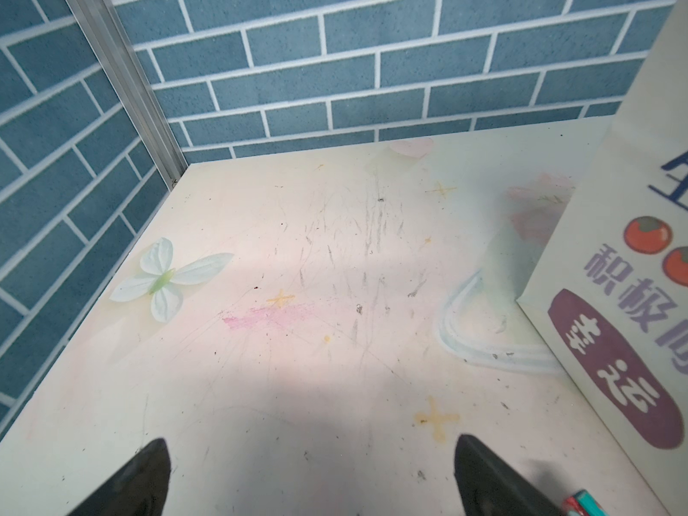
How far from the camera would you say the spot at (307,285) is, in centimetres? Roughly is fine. Roughly 24 cm.
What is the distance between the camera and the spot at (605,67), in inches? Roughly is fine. Somewhere near 15 in.
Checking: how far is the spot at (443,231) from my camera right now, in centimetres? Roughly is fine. 28 cm, roughly.
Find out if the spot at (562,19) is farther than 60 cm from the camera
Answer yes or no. No
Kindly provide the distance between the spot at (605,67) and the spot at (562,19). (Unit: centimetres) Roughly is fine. roughly 8 cm
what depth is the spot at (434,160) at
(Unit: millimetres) It's 358 mm away.
